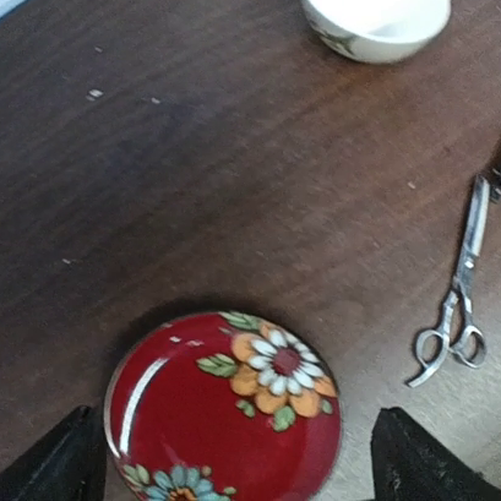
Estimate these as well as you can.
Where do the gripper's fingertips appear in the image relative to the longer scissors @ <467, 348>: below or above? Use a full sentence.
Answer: The gripper's fingertips appear below the longer scissors @ <467, 348> in the image.
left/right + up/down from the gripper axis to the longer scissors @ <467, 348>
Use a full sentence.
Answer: It's 168 mm right and 107 mm down in the gripper's frame.
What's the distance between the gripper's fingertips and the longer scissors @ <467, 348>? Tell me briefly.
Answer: It's 242 mm.
